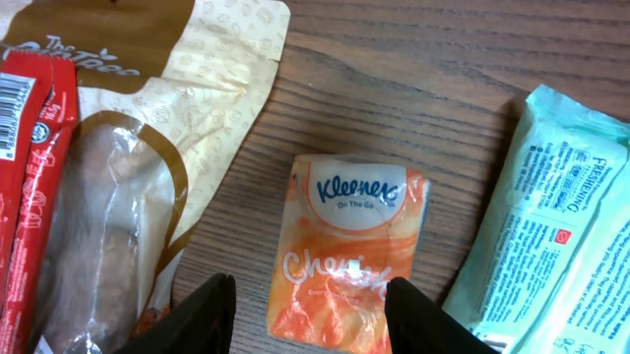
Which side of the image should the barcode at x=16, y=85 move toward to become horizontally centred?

Right

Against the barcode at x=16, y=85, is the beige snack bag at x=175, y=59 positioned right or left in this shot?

Right

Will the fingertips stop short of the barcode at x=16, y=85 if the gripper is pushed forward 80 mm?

No

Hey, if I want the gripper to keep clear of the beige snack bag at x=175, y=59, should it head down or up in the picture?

Down

